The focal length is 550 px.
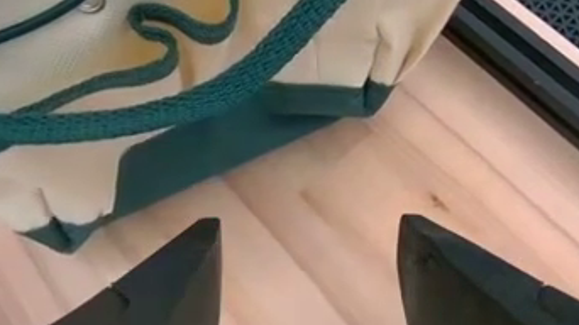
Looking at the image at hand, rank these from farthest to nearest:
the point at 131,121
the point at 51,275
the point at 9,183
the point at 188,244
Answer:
the point at 51,275 > the point at 9,183 > the point at 131,121 > the point at 188,244

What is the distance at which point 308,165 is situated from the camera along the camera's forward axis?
263 millimetres

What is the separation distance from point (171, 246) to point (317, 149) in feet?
0.593

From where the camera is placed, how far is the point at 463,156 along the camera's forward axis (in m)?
0.260

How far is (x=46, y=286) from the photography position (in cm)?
25.1

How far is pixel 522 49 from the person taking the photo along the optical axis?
258 mm

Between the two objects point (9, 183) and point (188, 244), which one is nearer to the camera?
point (188, 244)

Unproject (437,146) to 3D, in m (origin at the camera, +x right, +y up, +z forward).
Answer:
(0.069, 0.008, 0.262)

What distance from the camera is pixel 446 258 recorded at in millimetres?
87

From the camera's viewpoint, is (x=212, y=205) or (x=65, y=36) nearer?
(x=65, y=36)

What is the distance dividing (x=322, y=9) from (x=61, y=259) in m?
0.190

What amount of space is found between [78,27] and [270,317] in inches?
6.09

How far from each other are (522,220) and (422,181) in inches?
1.80

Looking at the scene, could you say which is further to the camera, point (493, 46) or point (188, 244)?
point (493, 46)

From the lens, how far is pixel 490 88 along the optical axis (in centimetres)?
27.0

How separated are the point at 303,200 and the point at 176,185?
0.196 ft

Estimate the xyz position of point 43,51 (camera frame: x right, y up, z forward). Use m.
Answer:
(-0.061, 0.027, 0.132)

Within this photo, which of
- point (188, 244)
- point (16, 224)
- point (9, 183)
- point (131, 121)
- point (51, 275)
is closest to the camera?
point (188, 244)

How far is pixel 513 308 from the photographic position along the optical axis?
71 millimetres

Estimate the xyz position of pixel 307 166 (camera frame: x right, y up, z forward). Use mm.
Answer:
(8, -2, 263)

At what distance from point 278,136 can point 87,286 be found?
11.2cm

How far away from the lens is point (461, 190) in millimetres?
255

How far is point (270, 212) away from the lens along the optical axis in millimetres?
256
